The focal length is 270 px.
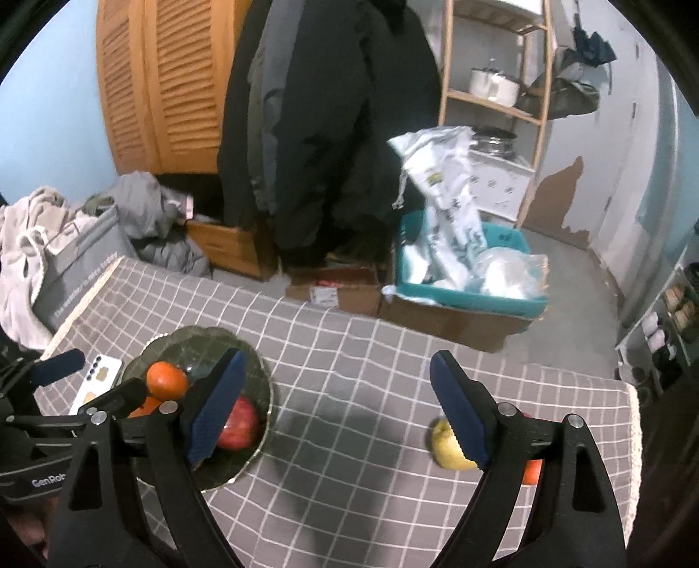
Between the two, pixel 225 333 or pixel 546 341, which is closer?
pixel 225 333

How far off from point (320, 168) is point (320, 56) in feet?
0.799

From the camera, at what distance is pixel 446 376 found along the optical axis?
3.67 inches

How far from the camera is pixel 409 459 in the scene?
26.4 centimetres

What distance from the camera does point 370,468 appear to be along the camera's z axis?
0.253 m

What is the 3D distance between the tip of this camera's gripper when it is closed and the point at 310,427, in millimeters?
199

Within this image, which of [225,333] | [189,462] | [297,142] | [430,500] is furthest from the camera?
[297,142]

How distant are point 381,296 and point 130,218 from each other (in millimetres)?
806

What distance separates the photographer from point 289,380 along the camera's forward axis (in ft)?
1.100

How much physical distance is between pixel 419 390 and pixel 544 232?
164.6 cm

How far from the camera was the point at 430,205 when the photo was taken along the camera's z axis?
49.7 centimetres

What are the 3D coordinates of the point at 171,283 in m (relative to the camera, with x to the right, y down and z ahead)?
(-0.319, 0.001, 0.446)

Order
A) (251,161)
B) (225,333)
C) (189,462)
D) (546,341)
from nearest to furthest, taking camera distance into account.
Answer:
(189,462) < (225,333) < (251,161) < (546,341)

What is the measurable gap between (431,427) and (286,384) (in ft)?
0.648

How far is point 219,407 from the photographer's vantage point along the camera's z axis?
81 millimetres

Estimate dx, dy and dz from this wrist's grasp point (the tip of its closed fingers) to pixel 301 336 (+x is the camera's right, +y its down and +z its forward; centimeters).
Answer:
(-5.4, 4.1, 25.4)

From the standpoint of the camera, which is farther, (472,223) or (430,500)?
(472,223)

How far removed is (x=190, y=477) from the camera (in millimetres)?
45

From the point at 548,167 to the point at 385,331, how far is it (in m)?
1.520

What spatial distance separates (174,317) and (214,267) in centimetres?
64.4

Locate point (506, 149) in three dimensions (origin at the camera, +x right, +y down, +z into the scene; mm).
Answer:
(510, -403, 623)

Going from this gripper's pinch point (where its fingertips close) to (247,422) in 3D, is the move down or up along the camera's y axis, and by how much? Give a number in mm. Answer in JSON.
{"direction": "down", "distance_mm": 113}

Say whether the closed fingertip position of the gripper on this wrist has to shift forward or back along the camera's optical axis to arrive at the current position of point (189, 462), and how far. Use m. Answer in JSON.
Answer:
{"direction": "back", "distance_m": 0.074}

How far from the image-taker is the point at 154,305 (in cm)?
42.7

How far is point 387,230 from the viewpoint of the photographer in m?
0.640

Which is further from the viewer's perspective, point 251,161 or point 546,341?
point 546,341

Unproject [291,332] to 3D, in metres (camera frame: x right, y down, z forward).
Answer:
(-0.068, 0.072, 0.387)
